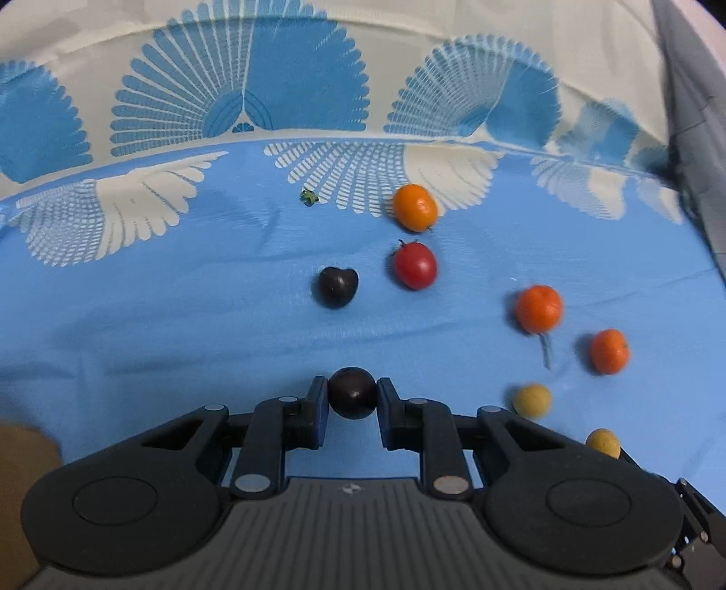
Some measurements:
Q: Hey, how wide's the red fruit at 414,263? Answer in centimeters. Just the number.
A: 3.3
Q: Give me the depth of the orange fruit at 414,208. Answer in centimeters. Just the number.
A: 25.4
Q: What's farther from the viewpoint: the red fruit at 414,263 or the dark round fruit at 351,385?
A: red fruit
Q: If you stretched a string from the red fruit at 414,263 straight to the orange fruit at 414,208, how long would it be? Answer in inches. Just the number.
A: 2.1
